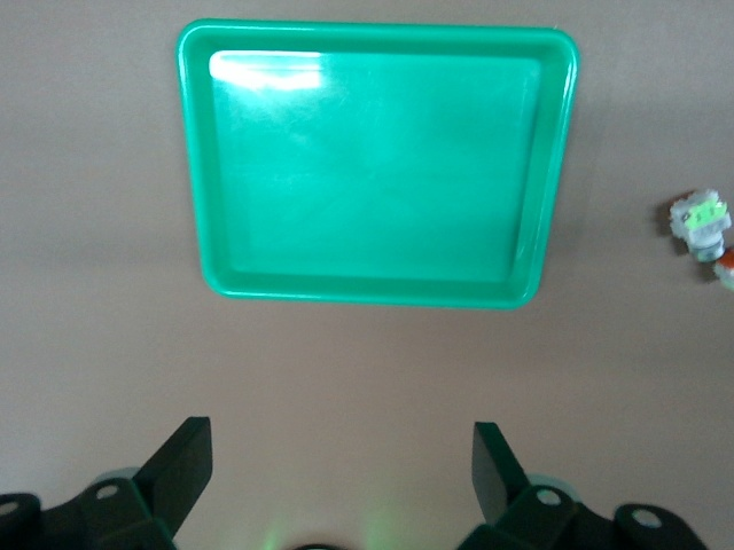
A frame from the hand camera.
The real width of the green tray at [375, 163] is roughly 33.5 centimetres.
